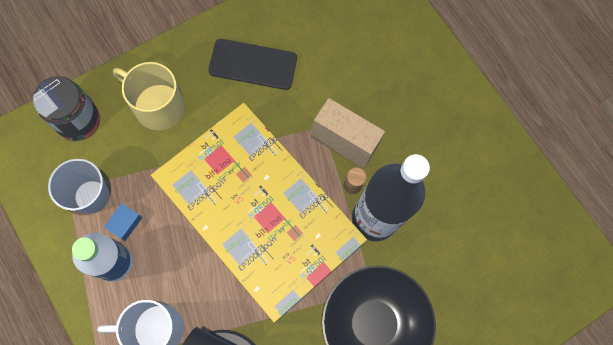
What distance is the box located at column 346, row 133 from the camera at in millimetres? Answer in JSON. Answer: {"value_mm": 912}
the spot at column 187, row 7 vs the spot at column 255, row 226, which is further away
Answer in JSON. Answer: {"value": "spot at column 187, row 7"}
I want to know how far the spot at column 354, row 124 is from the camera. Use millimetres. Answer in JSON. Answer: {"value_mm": 916}
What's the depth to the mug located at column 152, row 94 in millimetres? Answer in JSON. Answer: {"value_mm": 1000}
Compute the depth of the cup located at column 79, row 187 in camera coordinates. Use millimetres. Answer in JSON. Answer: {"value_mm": 949}
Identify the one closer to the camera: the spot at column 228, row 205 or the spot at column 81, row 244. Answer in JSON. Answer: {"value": "spot at column 81, row 244"}
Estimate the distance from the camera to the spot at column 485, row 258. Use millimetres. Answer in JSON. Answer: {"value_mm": 955}
